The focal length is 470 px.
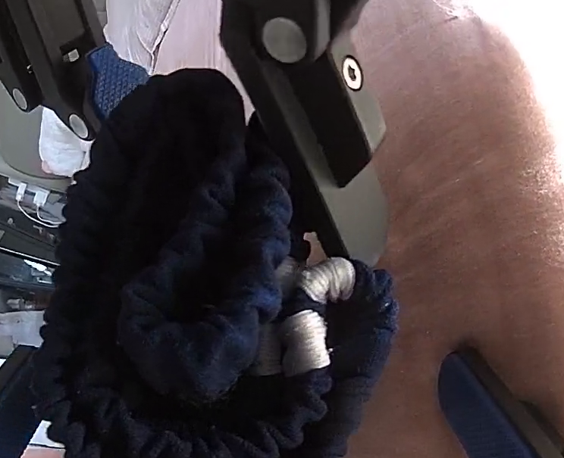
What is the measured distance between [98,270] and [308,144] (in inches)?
1.98

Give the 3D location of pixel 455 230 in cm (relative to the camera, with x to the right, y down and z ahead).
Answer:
(5.4, 0.1, 13.8)

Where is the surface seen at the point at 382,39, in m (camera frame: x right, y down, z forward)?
(0.043, -0.079, 0.183)

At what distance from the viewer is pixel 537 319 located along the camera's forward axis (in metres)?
0.11

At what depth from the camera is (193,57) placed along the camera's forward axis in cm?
47.4

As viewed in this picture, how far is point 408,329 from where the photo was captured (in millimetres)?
152

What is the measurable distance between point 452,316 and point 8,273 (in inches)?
90.38

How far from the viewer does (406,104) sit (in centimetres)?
16.6

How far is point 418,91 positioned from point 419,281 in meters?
0.07

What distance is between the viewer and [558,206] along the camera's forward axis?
0.11 metres

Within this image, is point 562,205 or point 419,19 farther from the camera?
point 419,19

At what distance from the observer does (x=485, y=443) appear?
0.326 ft

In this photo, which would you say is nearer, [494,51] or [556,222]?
[556,222]

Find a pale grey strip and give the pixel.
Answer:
(310, 325)

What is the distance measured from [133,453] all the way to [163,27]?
68.9 cm

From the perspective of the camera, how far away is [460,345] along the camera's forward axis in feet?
0.43

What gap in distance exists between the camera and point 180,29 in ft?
1.83

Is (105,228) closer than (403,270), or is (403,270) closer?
(105,228)
